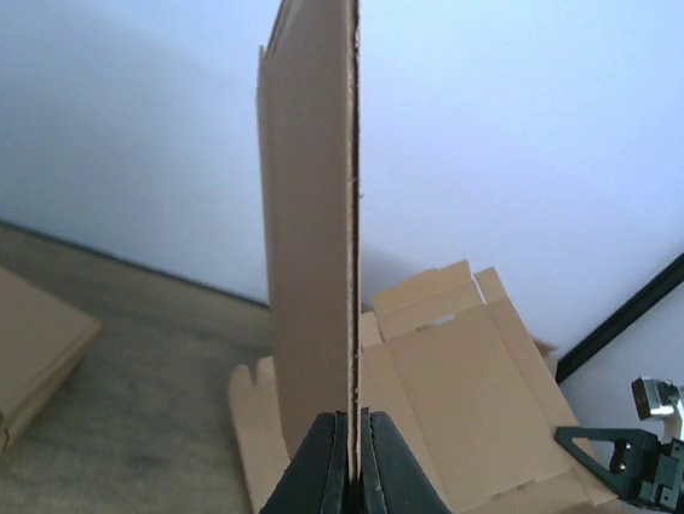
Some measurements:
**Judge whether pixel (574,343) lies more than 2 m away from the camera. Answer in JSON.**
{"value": false}

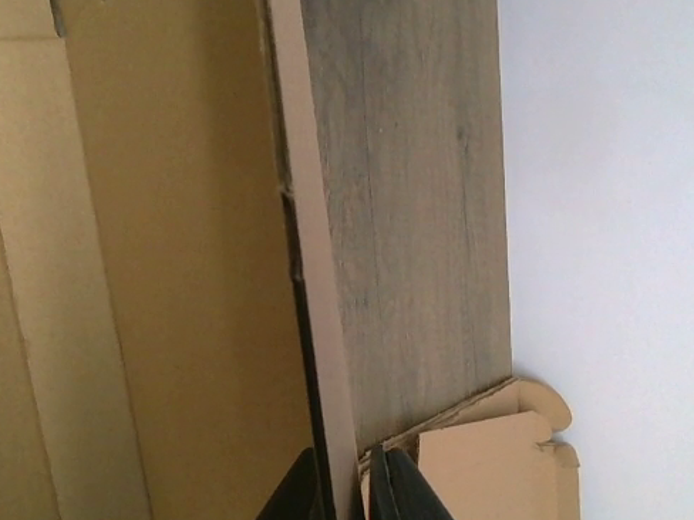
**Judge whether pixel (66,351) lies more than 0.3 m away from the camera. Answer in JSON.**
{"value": false}

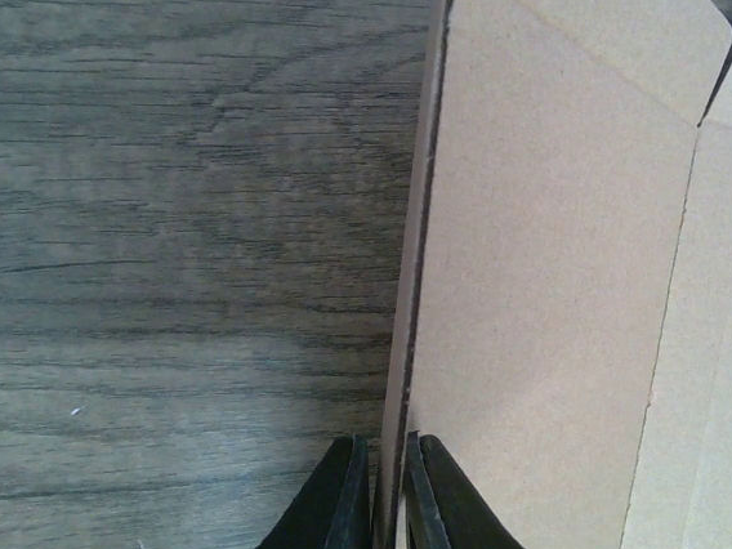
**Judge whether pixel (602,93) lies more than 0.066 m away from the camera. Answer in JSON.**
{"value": true}

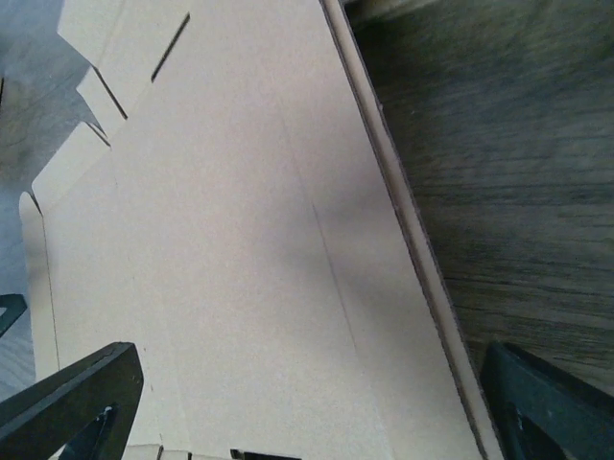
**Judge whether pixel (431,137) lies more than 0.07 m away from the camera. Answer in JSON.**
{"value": true}

